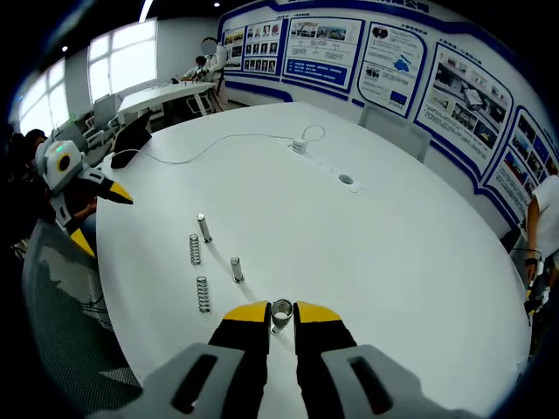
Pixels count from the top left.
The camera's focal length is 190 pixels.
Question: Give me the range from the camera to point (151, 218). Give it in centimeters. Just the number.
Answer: 30.0

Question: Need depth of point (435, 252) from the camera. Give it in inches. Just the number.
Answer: 12.9

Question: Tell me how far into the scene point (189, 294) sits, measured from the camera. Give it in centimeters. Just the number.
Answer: 22.3

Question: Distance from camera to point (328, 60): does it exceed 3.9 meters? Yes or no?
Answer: No

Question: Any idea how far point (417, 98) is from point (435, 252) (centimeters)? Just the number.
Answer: 182.1

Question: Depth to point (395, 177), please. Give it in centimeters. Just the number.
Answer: 52.8

